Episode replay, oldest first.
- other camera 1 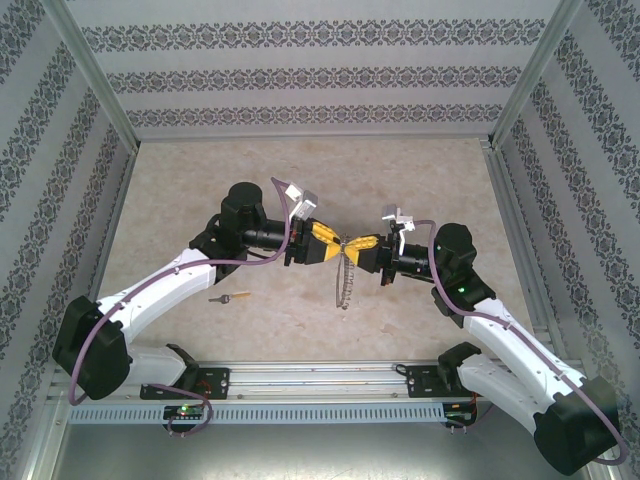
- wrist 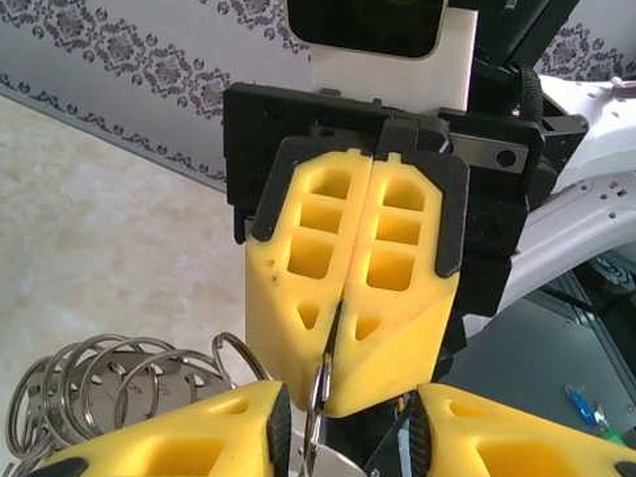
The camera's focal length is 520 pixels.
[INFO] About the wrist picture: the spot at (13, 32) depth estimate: 62 centimeters
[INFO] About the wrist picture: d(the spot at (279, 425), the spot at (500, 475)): 4 centimeters
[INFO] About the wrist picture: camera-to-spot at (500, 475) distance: 7 centimeters
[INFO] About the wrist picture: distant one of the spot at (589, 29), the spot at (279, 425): the spot at (589, 29)
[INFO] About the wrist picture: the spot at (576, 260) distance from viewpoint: 41 centimeters
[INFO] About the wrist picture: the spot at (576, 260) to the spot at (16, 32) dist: 66 centimeters
